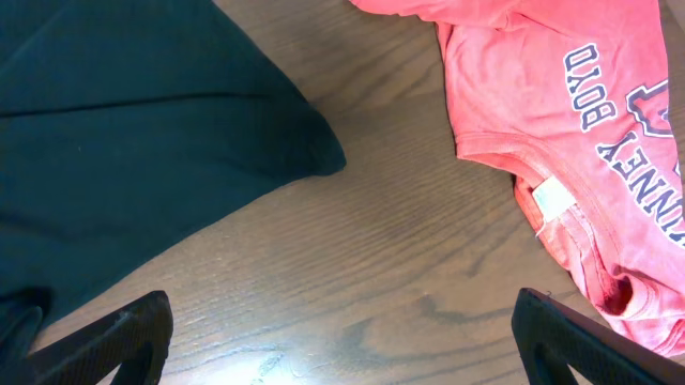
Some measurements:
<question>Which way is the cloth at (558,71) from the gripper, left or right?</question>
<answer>From what I can see, right.</answer>
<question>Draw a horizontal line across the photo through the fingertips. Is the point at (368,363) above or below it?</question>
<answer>The point at (368,363) appears below the fingertips in the photo.</answer>
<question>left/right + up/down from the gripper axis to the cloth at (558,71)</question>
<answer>It's 22.0 cm to the right and 3.7 cm up.</answer>
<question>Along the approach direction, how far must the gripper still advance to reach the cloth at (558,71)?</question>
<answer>29.8 cm in the pointing direction.</answer>
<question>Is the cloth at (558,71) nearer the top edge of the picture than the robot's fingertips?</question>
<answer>Yes.</answer>
